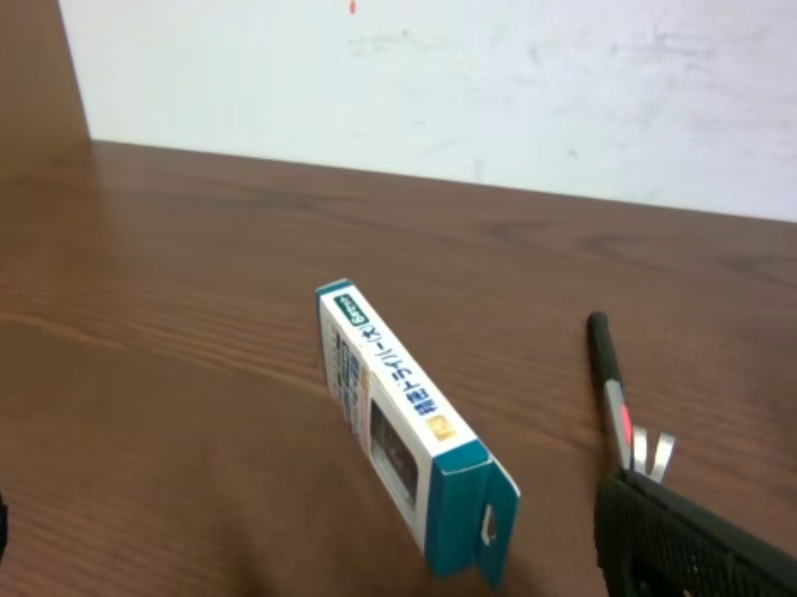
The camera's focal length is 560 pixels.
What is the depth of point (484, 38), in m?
0.519
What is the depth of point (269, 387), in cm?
35.0
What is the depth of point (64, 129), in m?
0.686
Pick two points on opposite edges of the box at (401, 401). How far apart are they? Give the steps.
Actual size ~ 15.8 cm
Edges: (335, 283), (500, 577)
Size in the image = sqrt((500 - 335)**2 + (577 - 283)**2) = 337 px
